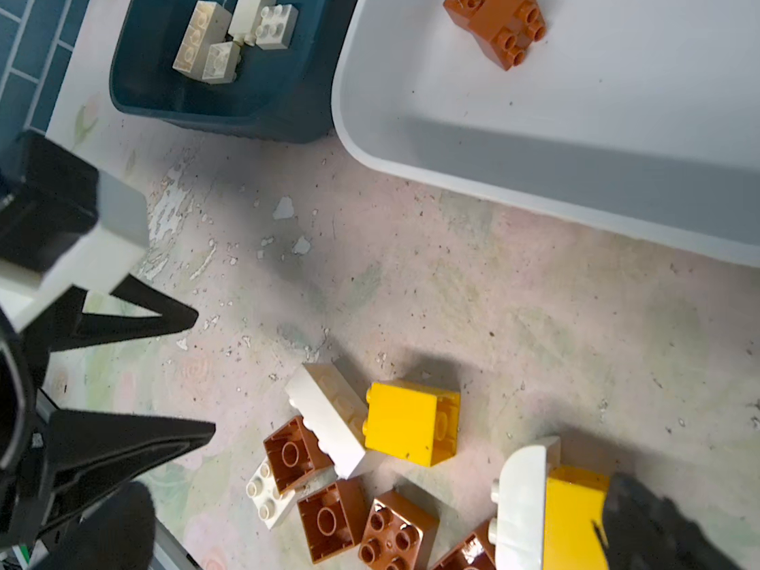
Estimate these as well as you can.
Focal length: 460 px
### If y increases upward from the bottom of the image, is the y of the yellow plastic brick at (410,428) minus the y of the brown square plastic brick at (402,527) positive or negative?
Positive

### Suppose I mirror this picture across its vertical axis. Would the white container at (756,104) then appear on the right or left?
Left

